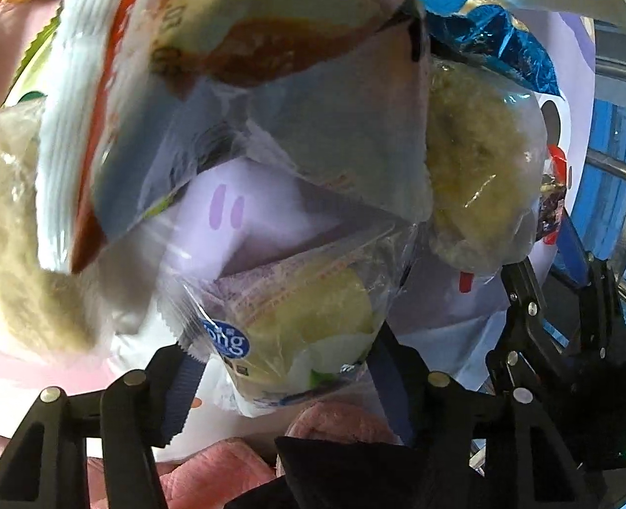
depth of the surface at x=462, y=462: 49 mm
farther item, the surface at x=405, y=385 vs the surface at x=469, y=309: the surface at x=469, y=309
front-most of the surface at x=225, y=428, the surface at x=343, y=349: the surface at x=343, y=349
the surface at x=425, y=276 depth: 137 mm
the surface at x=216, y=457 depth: 165 mm
